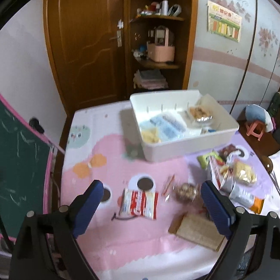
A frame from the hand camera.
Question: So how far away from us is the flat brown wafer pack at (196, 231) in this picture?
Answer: About 211 mm

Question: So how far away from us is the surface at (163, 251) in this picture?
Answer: About 202 mm

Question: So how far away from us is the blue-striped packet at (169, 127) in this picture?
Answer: About 415 mm

